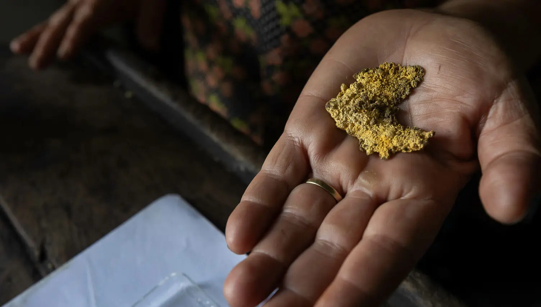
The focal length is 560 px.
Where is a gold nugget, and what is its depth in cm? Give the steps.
Location: (379, 109)
Endpoints: (370, 68), (388, 158)
Apparent span = √((388 − 370)² + (158 − 68)²) = 92 px
Physical span ≈ 4.6 cm
Distance = focal length × physical span / apparent span = 560 × 4.6 / 92 = 28.0 cm
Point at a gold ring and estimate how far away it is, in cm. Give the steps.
Location: (326, 188)
Endpoints: (310, 178), (341, 198)
Apparent span = √((341 − 310)² + (198 − 178)²) = 37 px
Physical span ≈ 1.7 cm
Distance = focal length × physical span / apparent span = 560 × 1.7 / 37 = 25.7 cm
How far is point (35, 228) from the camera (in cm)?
31.0
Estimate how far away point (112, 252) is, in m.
0.297
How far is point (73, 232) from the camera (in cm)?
30.9
